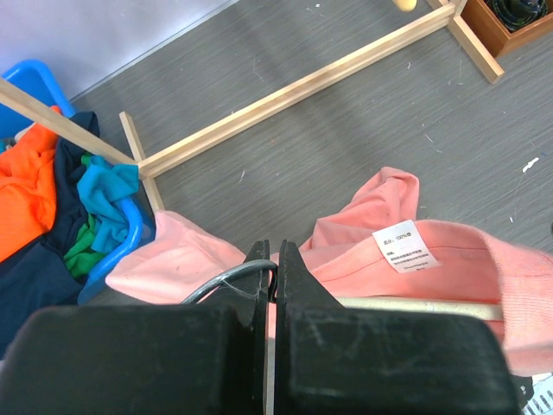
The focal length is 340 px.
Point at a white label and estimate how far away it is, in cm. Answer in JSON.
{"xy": [403, 246], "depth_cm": 18.5}
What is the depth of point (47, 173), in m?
0.44
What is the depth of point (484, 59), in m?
0.54
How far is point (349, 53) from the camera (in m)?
0.60
